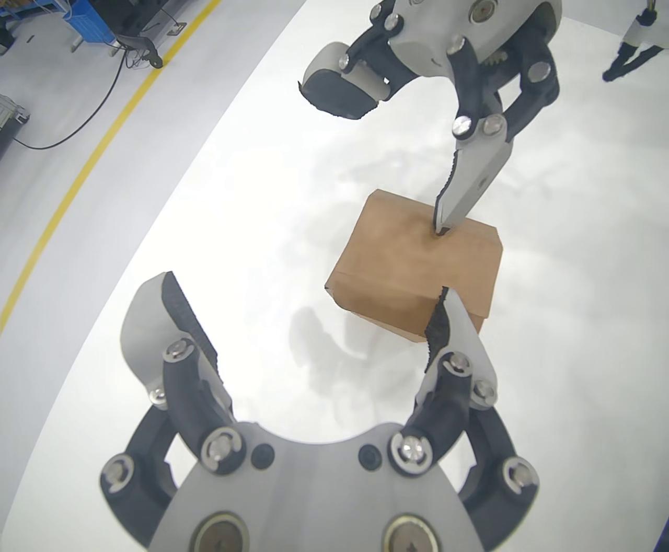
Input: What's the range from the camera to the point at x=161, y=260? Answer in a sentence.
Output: In this image, the depth of the point at x=161, y=260 is roughly 0.300 m.
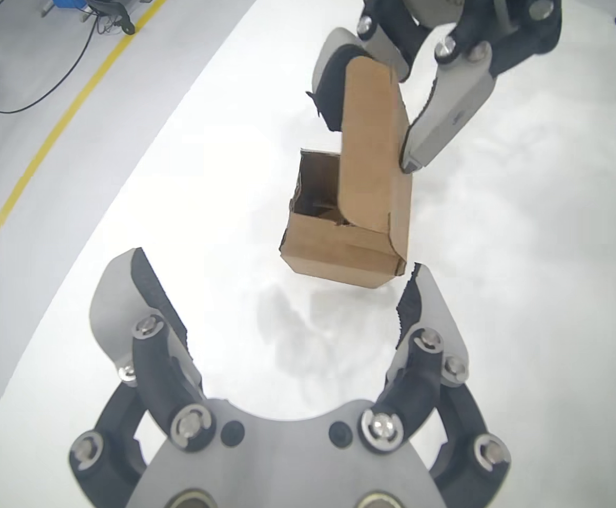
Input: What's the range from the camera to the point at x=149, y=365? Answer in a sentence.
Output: In this image, the depth of the point at x=149, y=365 is roughly 0.065 m.
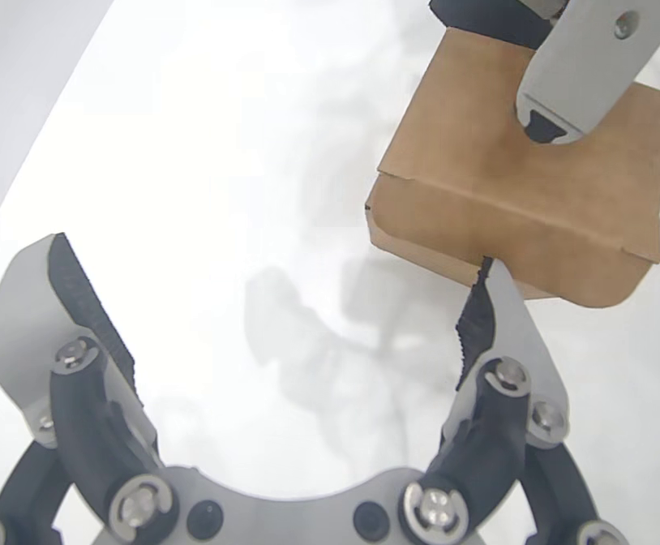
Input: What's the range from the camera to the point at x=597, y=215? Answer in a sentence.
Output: In this image, the depth of the point at x=597, y=215 is roughly 0.115 m.
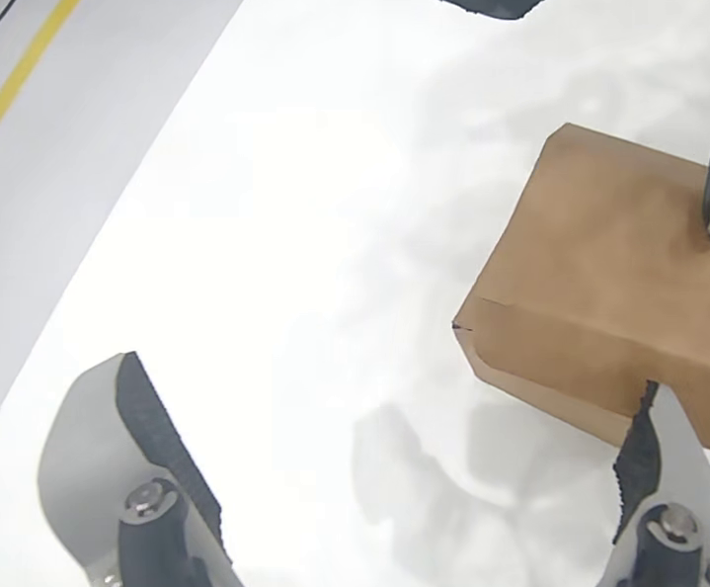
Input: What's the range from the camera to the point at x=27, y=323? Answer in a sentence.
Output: In this image, the depth of the point at x=27, y=323 is roughly 1.289 m.
